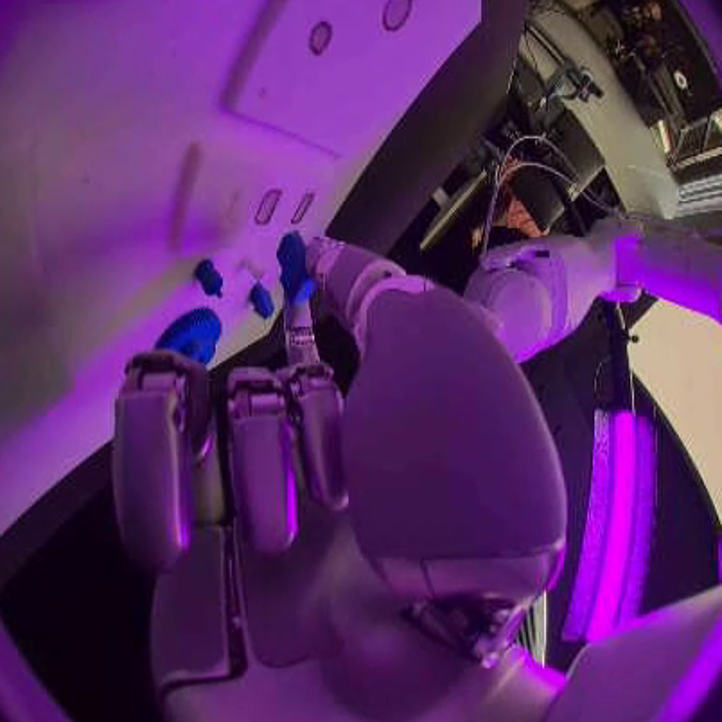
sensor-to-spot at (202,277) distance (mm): 131
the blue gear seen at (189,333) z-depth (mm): 148
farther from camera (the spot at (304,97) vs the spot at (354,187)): spot at (354,187)
